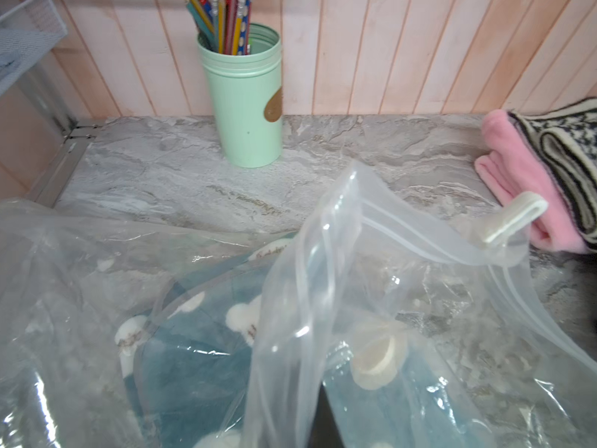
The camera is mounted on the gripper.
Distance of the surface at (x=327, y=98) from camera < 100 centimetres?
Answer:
yes
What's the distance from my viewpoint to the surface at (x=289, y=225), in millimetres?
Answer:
340 millimetres
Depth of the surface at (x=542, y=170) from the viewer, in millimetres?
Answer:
332 millimetres
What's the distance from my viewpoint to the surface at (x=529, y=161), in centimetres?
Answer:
34.0 centimetres
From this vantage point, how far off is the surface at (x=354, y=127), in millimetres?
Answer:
467 millimetres
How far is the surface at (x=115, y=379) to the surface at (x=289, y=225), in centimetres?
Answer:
23.6 centimetres
